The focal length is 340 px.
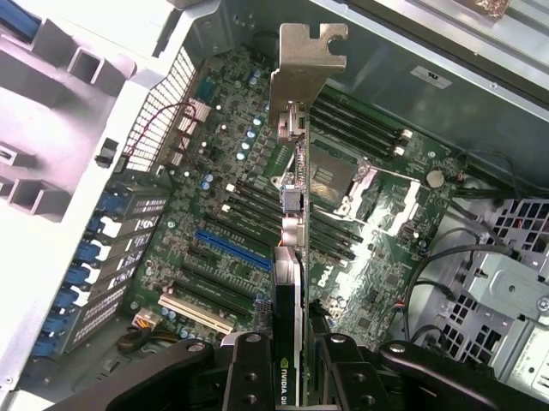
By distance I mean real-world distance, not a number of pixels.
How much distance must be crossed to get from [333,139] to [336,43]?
119mm

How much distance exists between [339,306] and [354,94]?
235 millimetres

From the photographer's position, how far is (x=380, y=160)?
1.223 feet

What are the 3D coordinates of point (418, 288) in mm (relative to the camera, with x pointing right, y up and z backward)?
(170, -93, -395)

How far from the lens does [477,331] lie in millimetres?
343

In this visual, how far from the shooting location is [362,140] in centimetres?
37.3

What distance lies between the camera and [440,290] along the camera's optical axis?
39.8cm

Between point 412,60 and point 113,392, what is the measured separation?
0.262 m

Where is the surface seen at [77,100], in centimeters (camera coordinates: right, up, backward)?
(-22.3, 12.4, -38.1)

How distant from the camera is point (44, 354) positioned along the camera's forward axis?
25.8 cm

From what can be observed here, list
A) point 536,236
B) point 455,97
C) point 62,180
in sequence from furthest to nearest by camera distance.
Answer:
point 62,180 > point 536,236 > point 455,97

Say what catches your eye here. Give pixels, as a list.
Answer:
- gpu (291, 283)
- bracket (308, 60)

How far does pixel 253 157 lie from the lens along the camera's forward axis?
0.372 metres

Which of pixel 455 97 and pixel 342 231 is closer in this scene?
pixel 455 97

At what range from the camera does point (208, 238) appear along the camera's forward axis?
36.9 centimetres

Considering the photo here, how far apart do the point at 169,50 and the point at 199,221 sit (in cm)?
18.7

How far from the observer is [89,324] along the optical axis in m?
0.301

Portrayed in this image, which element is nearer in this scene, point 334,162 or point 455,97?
point 455,97
